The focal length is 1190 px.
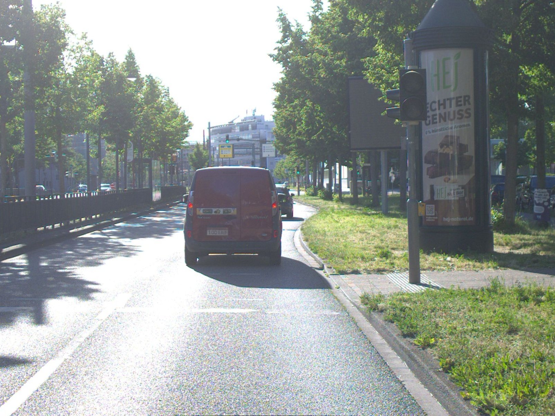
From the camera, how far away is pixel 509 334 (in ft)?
35.7

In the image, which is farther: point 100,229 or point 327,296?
point 100,229

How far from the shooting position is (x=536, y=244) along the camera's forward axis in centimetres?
2603

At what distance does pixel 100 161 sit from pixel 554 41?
818 inches

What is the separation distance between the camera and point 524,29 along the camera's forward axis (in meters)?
25.9

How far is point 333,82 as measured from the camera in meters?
57.9

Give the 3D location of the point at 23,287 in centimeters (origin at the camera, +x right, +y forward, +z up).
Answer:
(-382, 1779, -119)

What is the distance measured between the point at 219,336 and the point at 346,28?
3741 centimetres

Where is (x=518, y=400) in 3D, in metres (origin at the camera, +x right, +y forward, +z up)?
(1.54, 7.61, -1.22)

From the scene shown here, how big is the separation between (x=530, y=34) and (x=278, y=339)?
17.6m

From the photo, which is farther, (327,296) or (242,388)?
(327,296)

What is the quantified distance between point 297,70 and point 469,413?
5112cm

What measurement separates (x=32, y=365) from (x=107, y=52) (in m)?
30.6

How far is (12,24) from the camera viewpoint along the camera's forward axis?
2822 cm

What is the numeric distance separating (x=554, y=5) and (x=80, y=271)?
41.3ft

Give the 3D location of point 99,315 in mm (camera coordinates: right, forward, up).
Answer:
(-2109, 14052, -1271)

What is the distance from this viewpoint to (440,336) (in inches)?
434

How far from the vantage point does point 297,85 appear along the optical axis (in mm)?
58060

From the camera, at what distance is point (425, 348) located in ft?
34.3

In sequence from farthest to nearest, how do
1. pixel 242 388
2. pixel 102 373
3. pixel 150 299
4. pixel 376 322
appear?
pixel 150 299
pixel 376 322
pixel 102 373
pixel 242 388

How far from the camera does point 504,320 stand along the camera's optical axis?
11.8 meters

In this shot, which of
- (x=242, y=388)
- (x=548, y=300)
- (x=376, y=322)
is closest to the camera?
(x=242, y=388)
